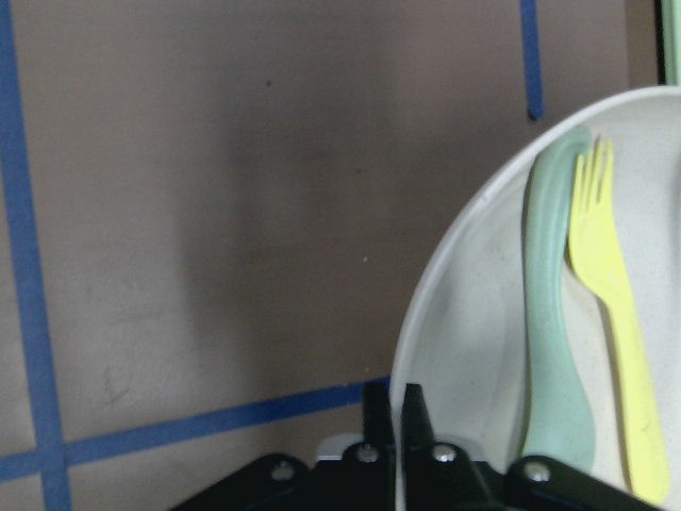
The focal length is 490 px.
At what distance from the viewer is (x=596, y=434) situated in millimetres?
186

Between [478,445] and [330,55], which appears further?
[330,55]

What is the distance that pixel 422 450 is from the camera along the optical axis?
118 millimetres

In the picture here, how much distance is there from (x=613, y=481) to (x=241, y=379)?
0.514ft

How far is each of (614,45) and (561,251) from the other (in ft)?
0.578

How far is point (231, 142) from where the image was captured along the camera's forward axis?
0.705ft

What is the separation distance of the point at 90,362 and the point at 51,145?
8.8 cm

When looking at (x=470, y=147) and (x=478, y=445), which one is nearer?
(x=478, y=445)

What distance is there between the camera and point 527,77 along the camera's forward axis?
25.6 centimetres

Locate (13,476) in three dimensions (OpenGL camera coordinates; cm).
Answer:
(-13.0, -8.6, -19.3)

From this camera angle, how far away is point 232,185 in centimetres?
21.5

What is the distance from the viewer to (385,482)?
0.106 metres

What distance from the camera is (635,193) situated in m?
0.177

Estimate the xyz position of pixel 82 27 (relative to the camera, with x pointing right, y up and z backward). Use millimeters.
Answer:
(-105, 93, -198)

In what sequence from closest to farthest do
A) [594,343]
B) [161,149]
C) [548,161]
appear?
[548,161] → [594,343] → [161,149]

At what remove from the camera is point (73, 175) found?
0.198 meters

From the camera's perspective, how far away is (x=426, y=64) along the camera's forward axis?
0.240 metres

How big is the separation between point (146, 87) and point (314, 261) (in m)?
0.102

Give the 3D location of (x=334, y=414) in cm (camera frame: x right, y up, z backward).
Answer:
(-0.4, -7.3, -23.0)

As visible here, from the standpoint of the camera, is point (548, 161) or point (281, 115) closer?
point (548, 161)

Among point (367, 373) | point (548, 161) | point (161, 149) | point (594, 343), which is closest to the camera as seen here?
point (548, 161)

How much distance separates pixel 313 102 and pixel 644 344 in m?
0.171

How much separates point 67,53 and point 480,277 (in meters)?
0.182
